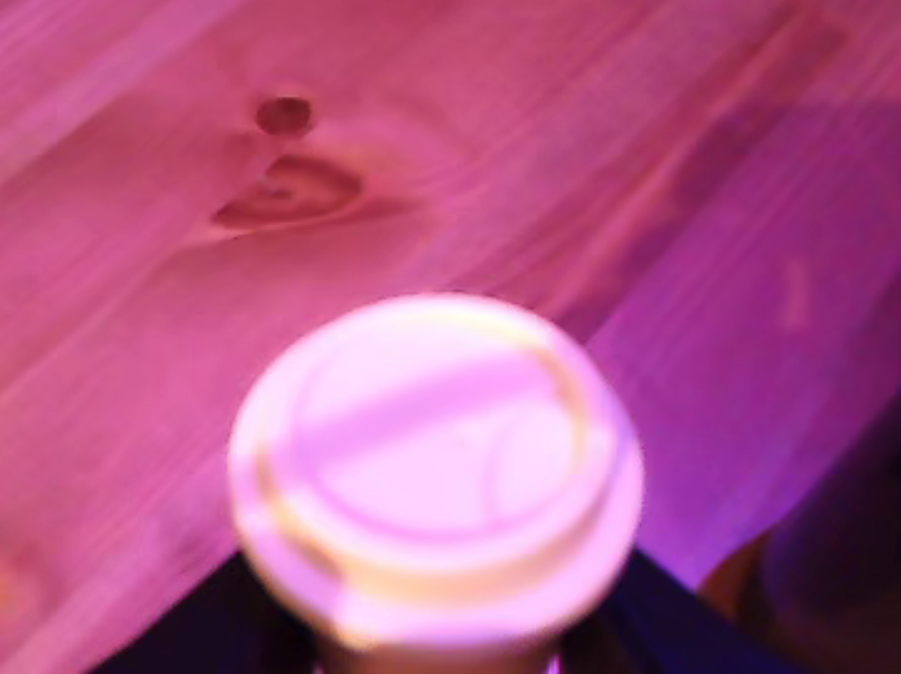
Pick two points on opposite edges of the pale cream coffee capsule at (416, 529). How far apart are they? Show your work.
Physical size ≈ 3.0 cm
Edge pixels: (289, 609), (618, 405)
Size in the image = √((618 − 289)² + (609 − 405)²) = 387 px
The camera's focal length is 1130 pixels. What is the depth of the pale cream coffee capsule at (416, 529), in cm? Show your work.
Distance from the camera = focal length × physical size ÷ size in the image = 1130 × 3.0 ÷ 387 = 8.8 cm
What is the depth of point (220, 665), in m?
0.092
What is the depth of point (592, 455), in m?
0.087
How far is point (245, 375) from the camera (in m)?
0.261
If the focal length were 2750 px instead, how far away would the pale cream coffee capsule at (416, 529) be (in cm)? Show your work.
Distance from the camera = focal length × physical size ÷ size in the image = 2750 × 3.0 ÷ 387 = 21.3 cm
